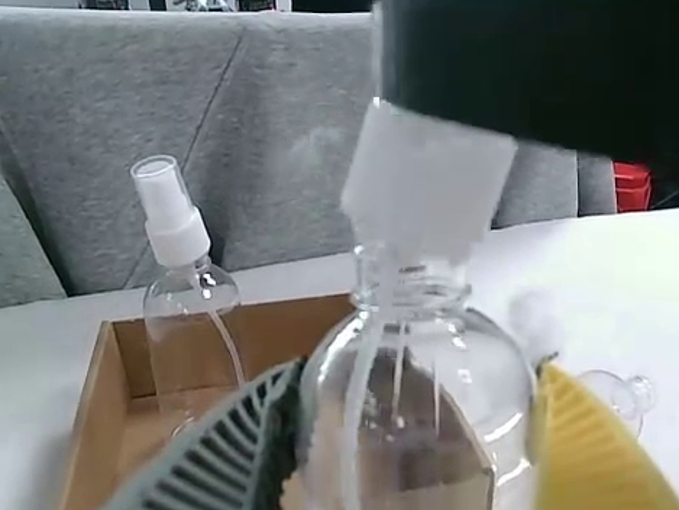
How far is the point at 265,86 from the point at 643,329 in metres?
0.302

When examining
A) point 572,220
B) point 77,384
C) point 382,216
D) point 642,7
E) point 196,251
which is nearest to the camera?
point 642,7

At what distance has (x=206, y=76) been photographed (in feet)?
1.485

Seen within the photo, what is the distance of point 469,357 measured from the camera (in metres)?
0.103

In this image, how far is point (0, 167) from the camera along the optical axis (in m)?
0.456

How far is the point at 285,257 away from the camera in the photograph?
537 mm

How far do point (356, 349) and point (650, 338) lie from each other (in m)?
0.353

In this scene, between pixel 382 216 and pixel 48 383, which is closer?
pixel 382 216

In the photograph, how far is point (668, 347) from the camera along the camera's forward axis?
15.31 inches

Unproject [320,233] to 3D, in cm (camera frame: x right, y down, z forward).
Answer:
(-1.5, -1.7, 53.1)

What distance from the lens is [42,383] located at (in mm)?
424

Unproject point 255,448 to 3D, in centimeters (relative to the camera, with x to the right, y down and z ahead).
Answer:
(-1.2, 2.9, 9.9)

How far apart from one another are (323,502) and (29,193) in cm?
42.9

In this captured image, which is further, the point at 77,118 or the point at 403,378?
the point at 77,118

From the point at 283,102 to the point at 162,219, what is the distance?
0.704 feet

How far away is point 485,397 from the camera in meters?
0.102

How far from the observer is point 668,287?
455 millimetres
